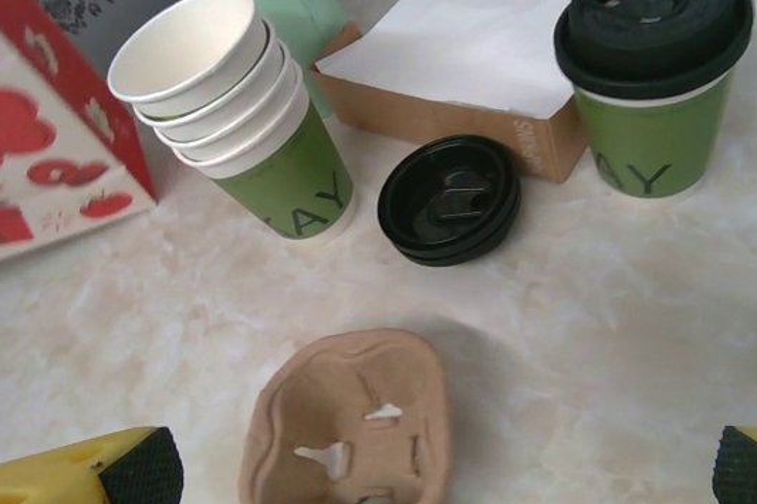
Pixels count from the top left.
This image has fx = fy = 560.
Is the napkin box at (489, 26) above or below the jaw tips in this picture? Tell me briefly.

The napkin box at (489, 26) appears above the jaw tips in the picture.

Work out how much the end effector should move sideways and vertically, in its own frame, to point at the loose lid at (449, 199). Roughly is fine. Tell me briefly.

It's 3 mm right and 58 mm down.

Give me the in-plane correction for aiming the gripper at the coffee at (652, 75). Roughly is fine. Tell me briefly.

Go 89 mm right and 34 mm up.

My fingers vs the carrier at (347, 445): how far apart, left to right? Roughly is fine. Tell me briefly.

54 mm left, approximately.

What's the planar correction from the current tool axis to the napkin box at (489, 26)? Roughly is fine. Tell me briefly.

About 32 mm right and 39 mm up.

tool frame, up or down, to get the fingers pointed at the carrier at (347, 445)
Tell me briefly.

Move the gripper down.

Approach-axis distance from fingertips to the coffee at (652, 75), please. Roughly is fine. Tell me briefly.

178 mm from the fingertips.

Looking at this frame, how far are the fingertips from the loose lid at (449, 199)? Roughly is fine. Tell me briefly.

Something like 275 mm.

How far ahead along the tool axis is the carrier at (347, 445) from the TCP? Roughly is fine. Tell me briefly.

It's 159 mm.

